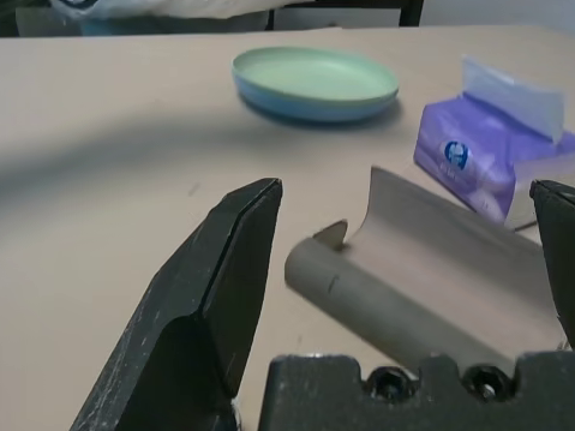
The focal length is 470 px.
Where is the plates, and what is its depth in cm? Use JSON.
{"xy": [316, 84], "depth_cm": 54.9}
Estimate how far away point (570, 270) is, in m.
0.100
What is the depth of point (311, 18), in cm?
184.7
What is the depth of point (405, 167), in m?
0.430
